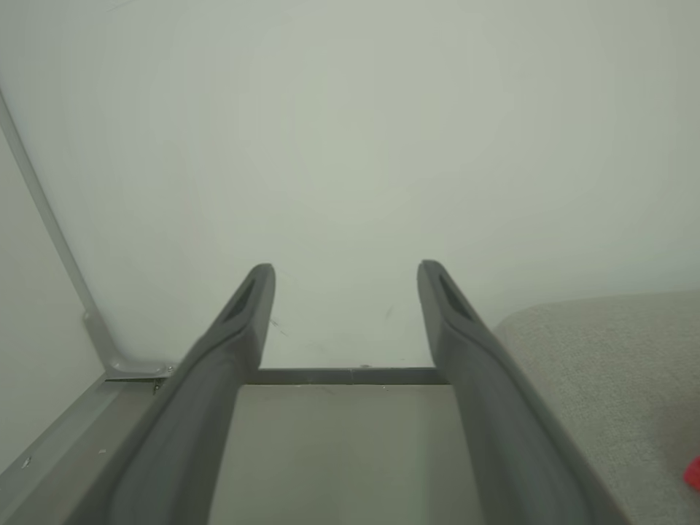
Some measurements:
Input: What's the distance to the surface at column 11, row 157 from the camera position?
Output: 0.760 meters.
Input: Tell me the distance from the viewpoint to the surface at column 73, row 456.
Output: 0.764 meters.
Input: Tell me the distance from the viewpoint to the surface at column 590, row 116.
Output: 0.572 meters.
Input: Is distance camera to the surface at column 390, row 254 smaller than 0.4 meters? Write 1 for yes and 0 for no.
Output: 0
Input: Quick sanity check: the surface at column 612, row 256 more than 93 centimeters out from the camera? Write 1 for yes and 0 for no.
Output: 0
